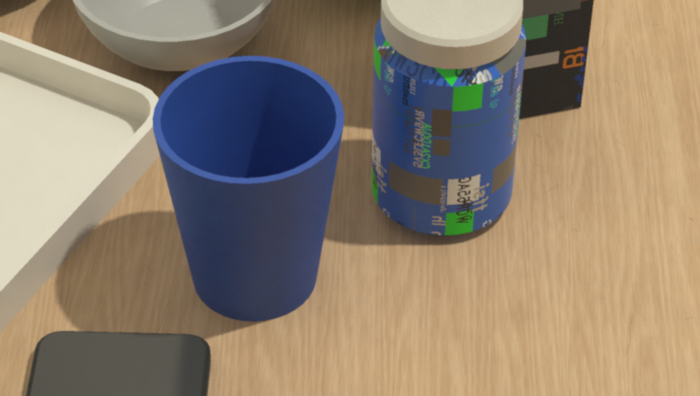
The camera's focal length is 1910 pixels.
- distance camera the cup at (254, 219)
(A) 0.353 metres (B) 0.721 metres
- (B) 0.721 metres
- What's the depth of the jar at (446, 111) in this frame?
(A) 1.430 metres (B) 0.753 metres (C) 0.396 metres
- (B) 0.753 metres
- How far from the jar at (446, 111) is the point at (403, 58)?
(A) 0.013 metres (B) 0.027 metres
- (B) 0.027 metres
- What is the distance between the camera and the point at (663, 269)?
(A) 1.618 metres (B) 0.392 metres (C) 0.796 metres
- (C) 0.796 metres
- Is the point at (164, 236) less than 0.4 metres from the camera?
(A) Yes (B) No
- (B) No
